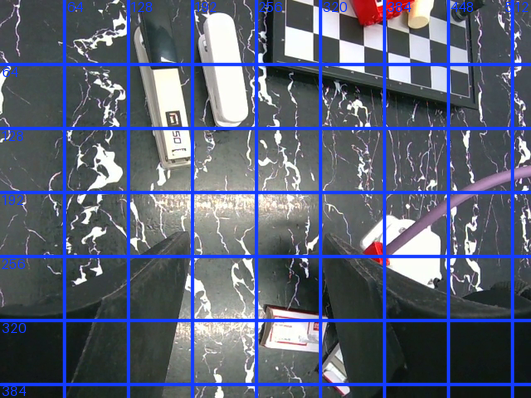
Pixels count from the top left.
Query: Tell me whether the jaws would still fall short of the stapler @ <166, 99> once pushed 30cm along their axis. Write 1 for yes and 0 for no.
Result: 0
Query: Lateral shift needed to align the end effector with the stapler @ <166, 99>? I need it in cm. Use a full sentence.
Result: The side-to-side move that centers the gripper on the stapler @ <166, 99> is 8.3cm left.
